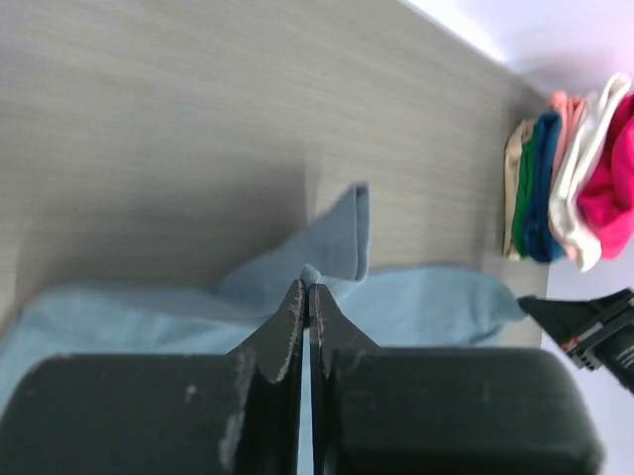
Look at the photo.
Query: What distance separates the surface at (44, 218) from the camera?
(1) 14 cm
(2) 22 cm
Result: 2
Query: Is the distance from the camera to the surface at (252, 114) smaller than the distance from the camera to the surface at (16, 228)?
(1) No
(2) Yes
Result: 1
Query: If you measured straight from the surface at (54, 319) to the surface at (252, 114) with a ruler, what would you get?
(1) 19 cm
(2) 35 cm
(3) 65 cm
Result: 1
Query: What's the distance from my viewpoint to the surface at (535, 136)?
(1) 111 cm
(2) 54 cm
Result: 2
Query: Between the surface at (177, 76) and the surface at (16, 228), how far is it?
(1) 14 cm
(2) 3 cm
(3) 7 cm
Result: 1
